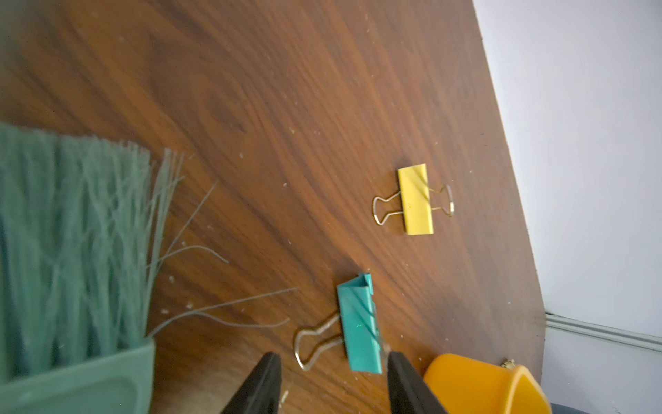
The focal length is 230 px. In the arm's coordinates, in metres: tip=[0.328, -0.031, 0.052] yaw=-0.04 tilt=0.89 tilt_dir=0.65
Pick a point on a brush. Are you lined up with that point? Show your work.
Brush: pixel (71, 233)
Spot straight below the gripper: (283, 328)
Offset right in the image ≈ -0.077 m
Offset up in the image ≈ 0.046 m
Image right, in the arm's axes = (cos(yaw), sin(yaw)) = (cos(-0.04), sin(-0.04)) = (0.999, -0.040)
Image up, in the arm's axes = (-sin(yaw), cos(yaw)) = (0.040, 0.999)
Move = offset right * image right + offset up * image up = -0.077 * (0.999, -0.040) + 0.046 * (0.040, 0.999) = (-0.075, 0.049) m
New position = tip + move = (0.328, -0.031) + (-0.075, 0.049) = (0.253, 0.018) m
Distance to move = sqrt((-0.075)^2 + 0.049^2) = 0.090 m
Lined up (within 0.02 m)? 0.090 >= 0.02, so no
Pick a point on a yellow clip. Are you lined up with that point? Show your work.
Yellow clip: pixel (416, 199)
Spot straight below the gripper: (283, 328)
Offset right in the image ≈ 0.107 m
Offset up in the image ≈ 0.071 m
Image right, in the arm's axes = (cos(yaw), sin(yaw)) = (cos(-0.04), sin(-0.04)) = (0.999, -0.040)
Image up, in the arm's axes = (-sin(yaw), cos(yaw)) = (0.040, 0.999)
Move = offset right * image right + offset up * image up = 0.107 * (0.999, -0.040) + 0.071 * (0.040, 0.999) = (0.110, 0.067) m
New position = tip + move = (0.328, -0.031) + (0.110, 0.067) = (0.438, 0.036) m
Distance to move = sqrt(0.110^2 + 0.067^2) = 0.129 m
Lined up (within 0.02 m)? 0.129 >= 0.02, so no
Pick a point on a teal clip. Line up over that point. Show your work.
Teal clip: pixel (358, 322)
Spot straight below the gripper: (283, 328)
Offset right in the image ≈ 0.043 m
Offset up in the image ≈ -0.004 m
Image right, in the arm's axes = (cos(yaw), sin(yaw)) = (cos(-0.04), sin(-0.04)) = (0.999, -0.040)
Image up, in the arm's axes = (-sin(yaw), cos(yaw)) = (0.040, 0.999)
Move = offset right * image right + offset up * image up = 0.043 * (0.999, -0.040) + (-0.004) * (0.040, 0.999) = (0.043, -0.006) m
New position = tip + move = (0.328, -0.031) + (0.043, -0.006) = (0.371, -0.037) m
Distance to move = sqrt(0.043^2 + (-0.006)^2) = 0.043 m
Already lined up (within 0.02 m)? 0.043 >= 0.02, so no
